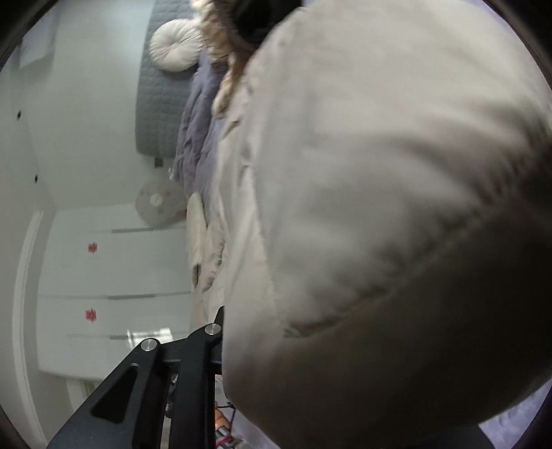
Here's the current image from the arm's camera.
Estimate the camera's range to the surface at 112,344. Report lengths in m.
1.273 m
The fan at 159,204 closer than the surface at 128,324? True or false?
False
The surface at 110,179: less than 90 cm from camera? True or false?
False
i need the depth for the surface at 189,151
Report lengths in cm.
123.2 cm
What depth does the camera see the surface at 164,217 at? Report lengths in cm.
201.2 cm
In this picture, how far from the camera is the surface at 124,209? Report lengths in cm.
191.3 cm
